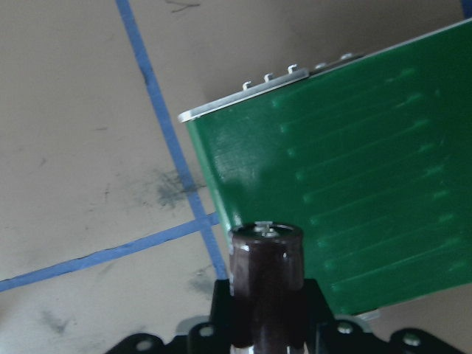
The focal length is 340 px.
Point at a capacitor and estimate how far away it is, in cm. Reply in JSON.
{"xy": [266, 250], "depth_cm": 13.1}
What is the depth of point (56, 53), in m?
0.278
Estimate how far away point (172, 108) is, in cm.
27.7
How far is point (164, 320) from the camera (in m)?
0.309
